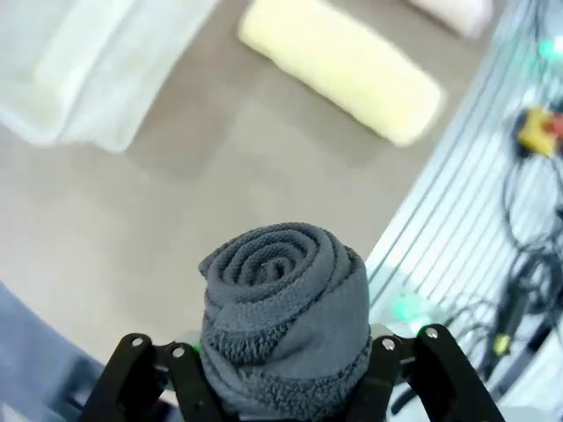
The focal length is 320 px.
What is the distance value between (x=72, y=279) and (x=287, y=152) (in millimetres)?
341

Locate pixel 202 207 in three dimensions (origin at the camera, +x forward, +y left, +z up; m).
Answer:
(0.360, 0.090, 0.010)

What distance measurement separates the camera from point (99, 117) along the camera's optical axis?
10.14 inches

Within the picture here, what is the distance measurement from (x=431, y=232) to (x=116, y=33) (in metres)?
0.531

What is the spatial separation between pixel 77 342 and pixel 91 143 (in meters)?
0.297

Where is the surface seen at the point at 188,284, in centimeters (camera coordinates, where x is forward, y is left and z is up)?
(37.6, 11.3, -8.4)

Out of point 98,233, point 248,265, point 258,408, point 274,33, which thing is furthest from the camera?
point 98,233

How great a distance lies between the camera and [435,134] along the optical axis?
0.346m

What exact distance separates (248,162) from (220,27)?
0.166 m

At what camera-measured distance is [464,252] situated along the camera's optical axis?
517 mm

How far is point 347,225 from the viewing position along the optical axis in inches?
14.33

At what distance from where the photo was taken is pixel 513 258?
519 mm

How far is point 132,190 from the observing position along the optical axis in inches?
14.06

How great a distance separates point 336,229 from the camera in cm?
36.5

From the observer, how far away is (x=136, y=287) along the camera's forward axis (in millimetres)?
377

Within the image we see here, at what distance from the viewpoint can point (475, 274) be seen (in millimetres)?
524

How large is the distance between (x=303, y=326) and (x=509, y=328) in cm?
64.9

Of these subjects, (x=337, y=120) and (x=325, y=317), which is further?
(x=337, y=120)

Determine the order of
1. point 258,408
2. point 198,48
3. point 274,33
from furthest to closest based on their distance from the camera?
point 198,48
point 274,33
point 258,408

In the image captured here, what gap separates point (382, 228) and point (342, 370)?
297mm

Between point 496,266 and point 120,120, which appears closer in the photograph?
point 120,120

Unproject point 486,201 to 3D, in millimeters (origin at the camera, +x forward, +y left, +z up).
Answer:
(504, -377, 26)

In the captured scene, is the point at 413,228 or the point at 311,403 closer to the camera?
the point at 311,403
